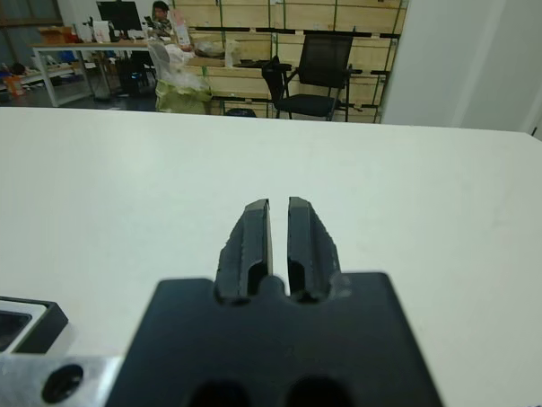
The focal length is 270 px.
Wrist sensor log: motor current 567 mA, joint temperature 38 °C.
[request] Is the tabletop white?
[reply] Yes, the tabletop is white.
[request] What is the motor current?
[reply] The motor current is 567 mA.
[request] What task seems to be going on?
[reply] No clear task; the gripper is over a mostly empty table
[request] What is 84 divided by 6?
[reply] 14
[request] Depth-wise, how much farther is the surface at (x=219, y=22) than the surface at (x=520, y=105)?
[reply] approximately 0.50 m
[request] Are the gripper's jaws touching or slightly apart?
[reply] Slightly apart
